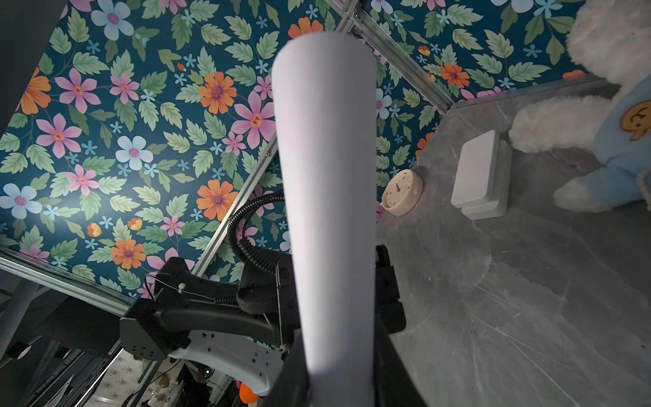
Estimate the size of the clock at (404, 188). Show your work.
True size ≈ 11.6 cm
Edge pixels: (389, 211), (415, 174)
Apparent size = sqrt((415 - 389)^2 + (211 - 174)^2) = 45 px
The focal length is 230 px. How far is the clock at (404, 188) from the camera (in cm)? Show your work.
Depth = focal length * true size / apparent size = 230 * 11.6 / 45 = 59.3 cm
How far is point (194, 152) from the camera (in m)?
0.65
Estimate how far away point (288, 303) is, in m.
0.18
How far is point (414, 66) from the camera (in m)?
0.68
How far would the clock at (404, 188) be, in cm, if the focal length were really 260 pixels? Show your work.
Depth = focal length * true size / apparent size = 260 * 11.6 / 45 = 67.0 cm
